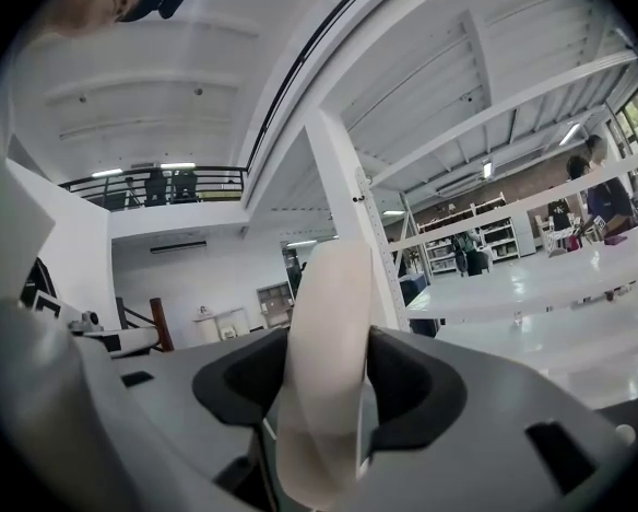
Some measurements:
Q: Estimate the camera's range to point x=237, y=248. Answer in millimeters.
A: 4086
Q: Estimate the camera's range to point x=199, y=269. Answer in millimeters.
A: 3495
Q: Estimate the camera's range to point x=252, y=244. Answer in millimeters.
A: 4326
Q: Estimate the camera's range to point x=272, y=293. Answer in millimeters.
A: 4338
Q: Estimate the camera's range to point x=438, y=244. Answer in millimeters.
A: 4774
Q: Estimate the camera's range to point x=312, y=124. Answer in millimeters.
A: 1108
